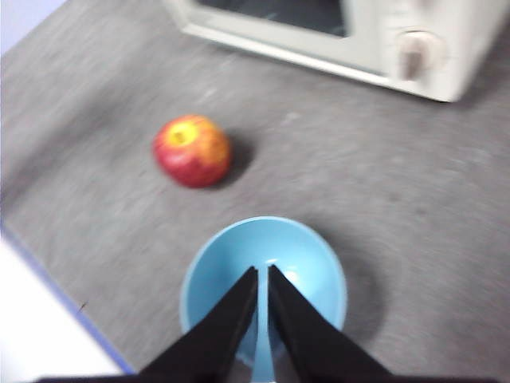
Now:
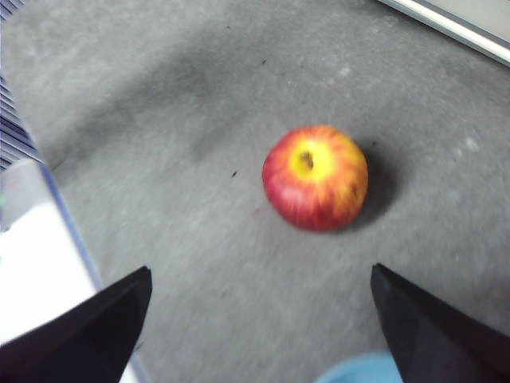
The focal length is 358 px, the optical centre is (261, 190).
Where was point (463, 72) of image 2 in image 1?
[281, 77]
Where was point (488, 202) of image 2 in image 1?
[304, 144]
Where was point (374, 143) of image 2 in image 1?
[235, 129]
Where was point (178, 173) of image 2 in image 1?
[99, 183]
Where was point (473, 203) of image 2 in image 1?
[296, 148]
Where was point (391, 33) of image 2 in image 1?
[236, 64]
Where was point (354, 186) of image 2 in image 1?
[214, 142]
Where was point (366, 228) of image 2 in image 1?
[237, 180]
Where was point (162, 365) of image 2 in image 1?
[104, 314]
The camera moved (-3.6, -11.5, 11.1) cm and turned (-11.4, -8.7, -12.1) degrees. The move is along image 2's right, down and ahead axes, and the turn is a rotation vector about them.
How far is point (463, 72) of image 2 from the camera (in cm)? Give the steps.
Match in image 1: (281, 77)
Lens distortion: small
With the camera's turn undone = (281, 77) rotated by (11.4, 8.7, 12.1) degrees = (375, 2)
Shift in x = 375 - 463 = -88 px
Pixels from centre = 375 - 261 = 114 px
Depth = (focal length × move right - pixels from centre × move ahead) / shift = (358 × (-3.6) - 114 × 11.1) / (-88) = (-1288.8 - 1265.4) / (-88) = -2554.2 / (-88) = 29.0 cm
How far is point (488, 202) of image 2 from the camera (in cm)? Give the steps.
Match in image 1: (304, 144)
Lens distortion: small
With the camera's turn undone = (304, 144) rotated by (11.4, 8.7, 12.1) degrees = (381, 83)
Shift in y = 83 - 202 = -119 px
Pixels from centre = 83 - 190 = -107 px
Depth = (focal length × move down - pixels from centre × move ahead) / shift = (358 × (-11.5) - (-107) × 11.1) / (-119) = (-4117 - (-1187.7)) / (-119) = -2929.3 / (-119) = 24.6 cm
